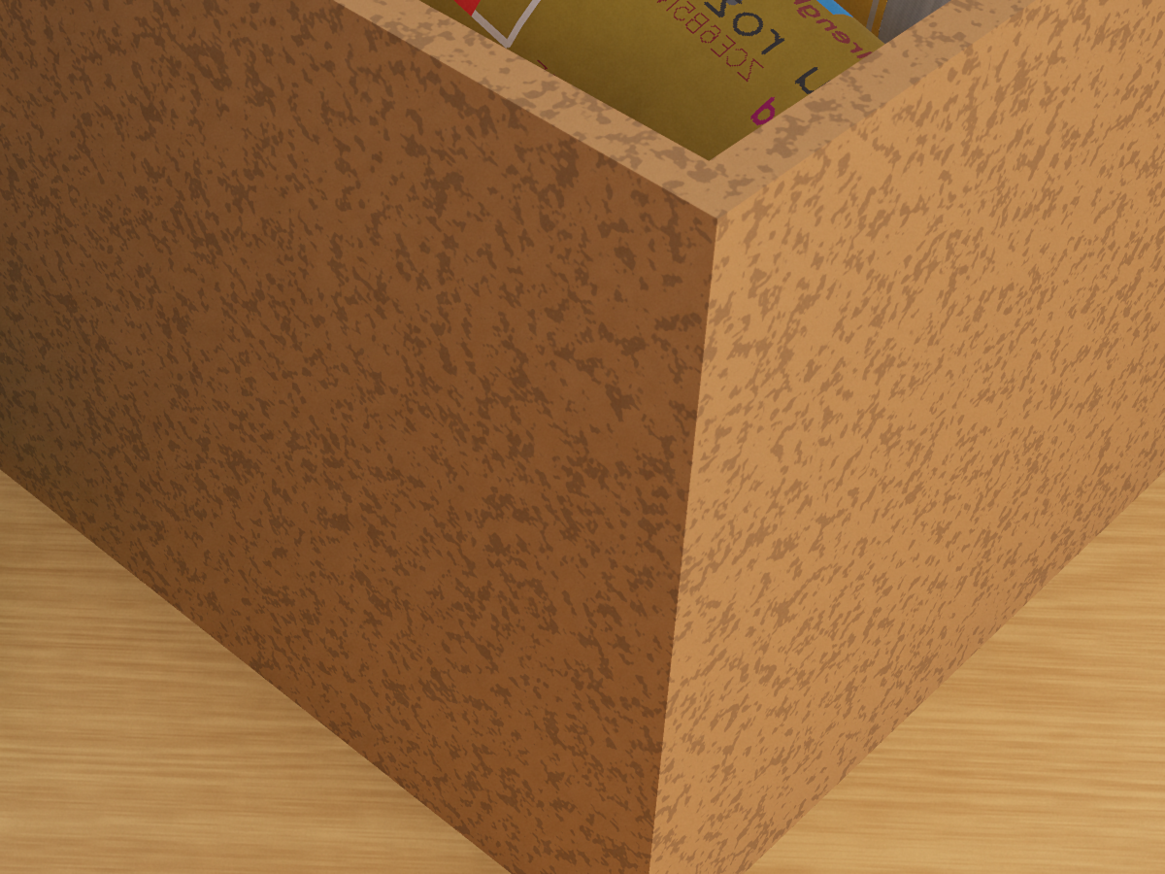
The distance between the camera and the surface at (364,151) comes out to 32.5 centimeters.
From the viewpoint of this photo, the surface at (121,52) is 35.8 centimeters away.
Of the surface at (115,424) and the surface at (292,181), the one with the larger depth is the surface at (115,424).
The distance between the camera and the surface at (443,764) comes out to 40.7 centimeters.
